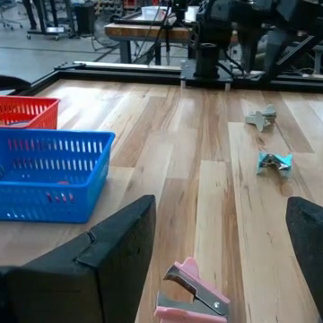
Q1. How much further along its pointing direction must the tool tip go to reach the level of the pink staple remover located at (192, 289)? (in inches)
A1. 3.4 inches

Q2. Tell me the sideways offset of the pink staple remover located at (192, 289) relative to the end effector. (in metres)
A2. left 0.014 metres

